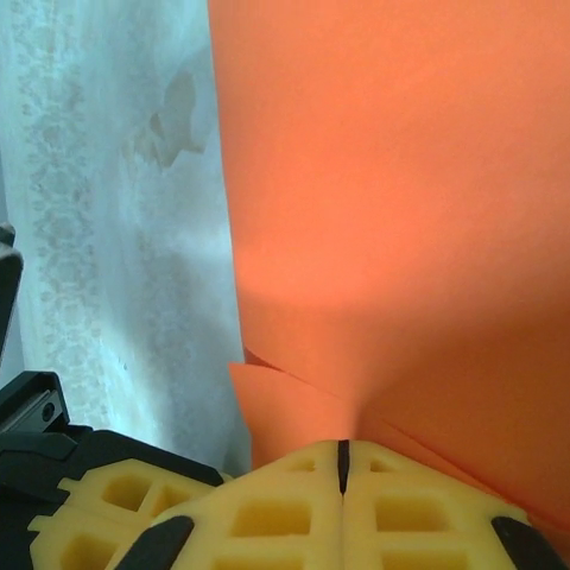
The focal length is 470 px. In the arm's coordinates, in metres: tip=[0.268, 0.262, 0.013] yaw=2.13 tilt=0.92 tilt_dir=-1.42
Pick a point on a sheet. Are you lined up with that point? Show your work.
Sheet: at (461, 238)
Spot straight below the gripper: (365, 458)
Gap right in the image ≈ 0.023 m
Gap up in the image ≈ 0.046 m
Image right, in the arm's axes = (cos(yaw), sin(yaw)) = (cos(2.13), sin(2.13)) = (-0.531, 0.848)
Image up, in the arm's axes = (-sin(yaw), cos(yaw)) = (-0.848, -0.531)
Move = gap right * image right + gap up * image up = 0.023 * (-0.531, 0.848) + 0.046 * (-0.848, -0.531) = (-0.051, -0.005) m
New position = tip + move = (0.268, 0.262) + (-0.051, -0.005) = (0.217, 0.257) m
Length of the move = sqrt((-0.051)^2 + (-0.005)^2) = 0.051 m
Lined up (within 0.02 m)? 0.051 >= 0.02, so no
